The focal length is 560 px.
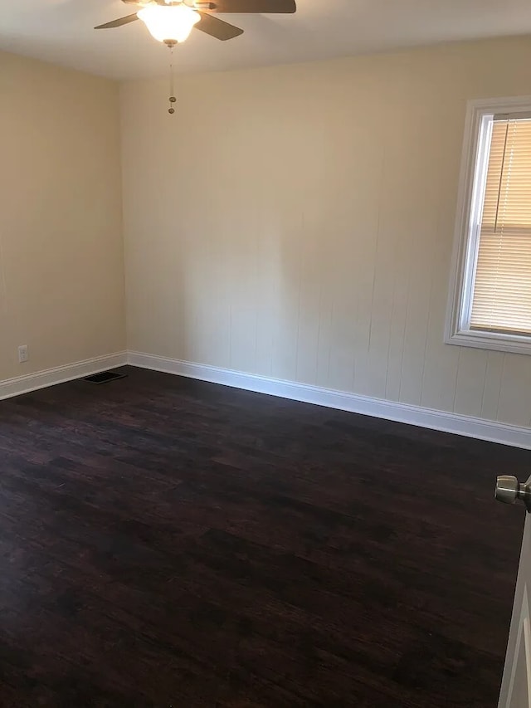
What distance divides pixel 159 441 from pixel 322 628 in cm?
181

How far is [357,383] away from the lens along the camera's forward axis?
410 cm

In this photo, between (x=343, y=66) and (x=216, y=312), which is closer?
(x=343, y=66)

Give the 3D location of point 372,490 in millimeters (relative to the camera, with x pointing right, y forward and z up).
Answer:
(567, 2980, -722)

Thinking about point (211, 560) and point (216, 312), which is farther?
point (216, 312)

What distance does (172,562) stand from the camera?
232cm

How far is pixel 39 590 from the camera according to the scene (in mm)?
2123

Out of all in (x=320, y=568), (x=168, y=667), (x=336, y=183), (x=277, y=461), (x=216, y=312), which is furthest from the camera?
(x=216, y=312)

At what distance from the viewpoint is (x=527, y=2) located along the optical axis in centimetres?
268

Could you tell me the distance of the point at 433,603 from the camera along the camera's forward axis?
213cm

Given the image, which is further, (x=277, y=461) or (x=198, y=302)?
(x=198, y=302)

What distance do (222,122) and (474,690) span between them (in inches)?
153

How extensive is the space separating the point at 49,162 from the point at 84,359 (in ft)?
5.26

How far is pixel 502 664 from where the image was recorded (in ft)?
6.04

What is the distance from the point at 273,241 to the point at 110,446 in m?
1.90

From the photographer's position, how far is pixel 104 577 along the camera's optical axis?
2211 mm

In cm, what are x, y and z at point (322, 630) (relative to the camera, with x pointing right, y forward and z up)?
(20, 197, -96)

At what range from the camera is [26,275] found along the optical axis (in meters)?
4.23

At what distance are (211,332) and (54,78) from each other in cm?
223

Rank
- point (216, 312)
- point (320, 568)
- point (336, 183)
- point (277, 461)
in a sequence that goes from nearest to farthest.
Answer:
point (320, 568) < point (277, 461) < point (336, 183) < point (216, 312)

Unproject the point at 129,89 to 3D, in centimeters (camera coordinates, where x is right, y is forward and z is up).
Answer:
(-112, 467, 219)

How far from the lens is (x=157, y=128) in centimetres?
461

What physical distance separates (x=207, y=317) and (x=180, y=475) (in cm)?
190
